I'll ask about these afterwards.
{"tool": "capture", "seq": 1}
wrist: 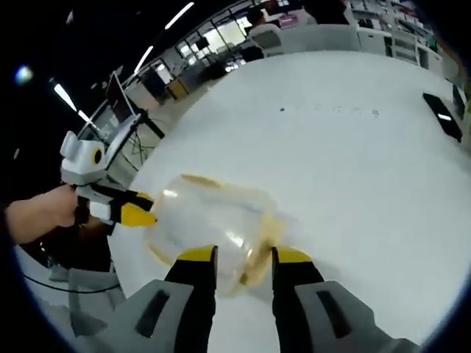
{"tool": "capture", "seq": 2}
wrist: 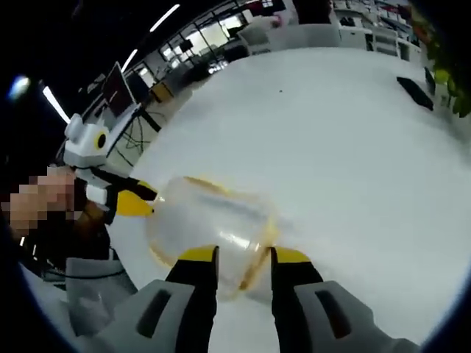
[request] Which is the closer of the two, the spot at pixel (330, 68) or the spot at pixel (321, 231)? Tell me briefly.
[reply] The spot at pixel (321, 231), it seems.
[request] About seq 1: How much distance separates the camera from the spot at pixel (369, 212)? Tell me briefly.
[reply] About 13.9 cm.
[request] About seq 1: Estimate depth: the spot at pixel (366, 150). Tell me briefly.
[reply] The depth is 18.1 cm.
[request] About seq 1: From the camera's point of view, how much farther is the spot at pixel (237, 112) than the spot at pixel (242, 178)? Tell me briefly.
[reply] It's 14.4 cm deeper.
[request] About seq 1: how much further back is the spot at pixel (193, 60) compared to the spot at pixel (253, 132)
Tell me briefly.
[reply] It's 357.1 cm farther away.
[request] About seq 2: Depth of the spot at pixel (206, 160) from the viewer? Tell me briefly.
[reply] 32.5 cm or so.
